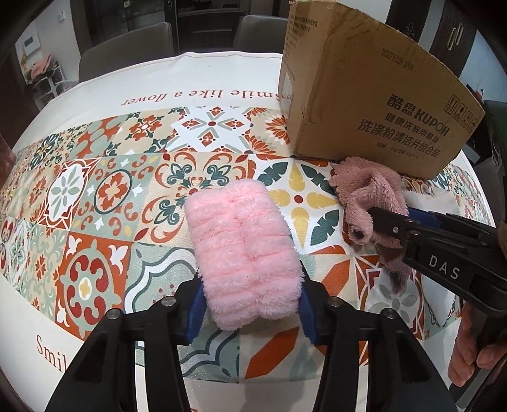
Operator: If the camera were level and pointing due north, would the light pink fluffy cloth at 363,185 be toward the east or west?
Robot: East
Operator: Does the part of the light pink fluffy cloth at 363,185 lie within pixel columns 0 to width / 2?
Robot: No
